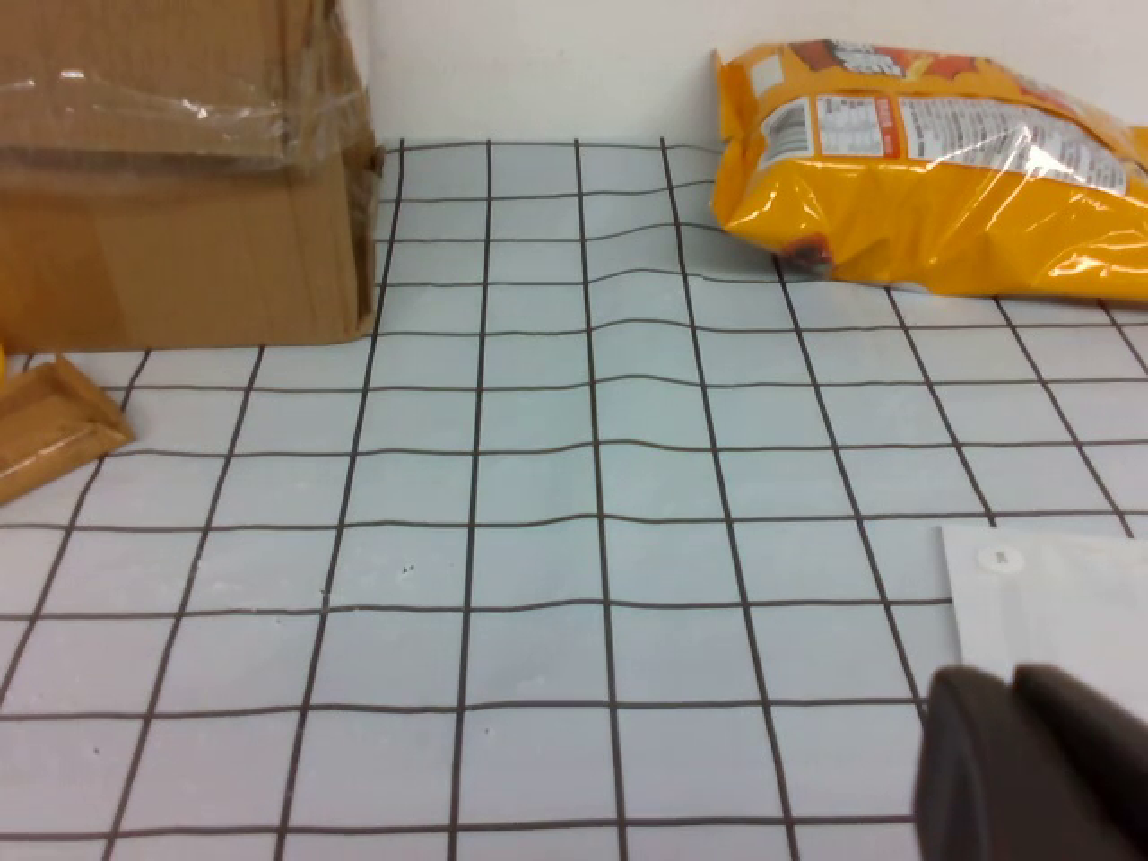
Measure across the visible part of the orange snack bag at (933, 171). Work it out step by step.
Physical size ≈ 11.7 cm
Opposite edges: (920, 283), (948, 55)
Size in pixels = √((948 − 920)² + (283 − 55)²) = 230 px
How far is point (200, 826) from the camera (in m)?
0.319
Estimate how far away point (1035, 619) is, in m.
0.380
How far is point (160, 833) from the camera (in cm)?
31.8
